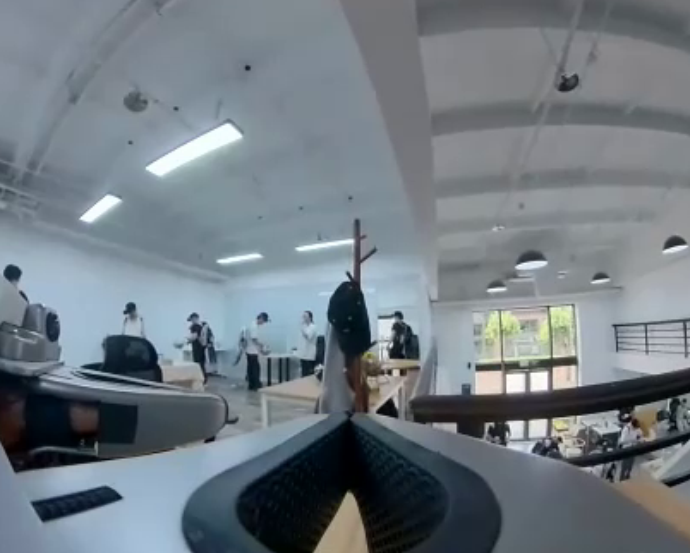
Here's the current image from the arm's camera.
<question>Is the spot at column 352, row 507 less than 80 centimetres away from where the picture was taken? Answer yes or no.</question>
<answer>Yes.</answer>
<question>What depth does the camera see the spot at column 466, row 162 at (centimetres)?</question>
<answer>The spot at column 466, row 162 has a depth from the camera of 345.4 centimetres.</answer>
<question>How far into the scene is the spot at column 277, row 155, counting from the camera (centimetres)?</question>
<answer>From the lens, the spot at column 277, row 155 is about 329.6 centimetres away.</answer>
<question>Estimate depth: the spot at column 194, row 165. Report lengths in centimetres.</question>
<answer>Looking through the camera, the spot at column 194, row 165 is about 330.6 centimetres away.</answer>
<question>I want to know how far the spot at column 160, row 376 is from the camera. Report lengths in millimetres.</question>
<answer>The distance from the camera to the spot at column 160, row 376 is 1134 millimetres.</answer>
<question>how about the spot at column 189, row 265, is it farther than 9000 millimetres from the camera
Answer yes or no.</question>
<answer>No.</answer>
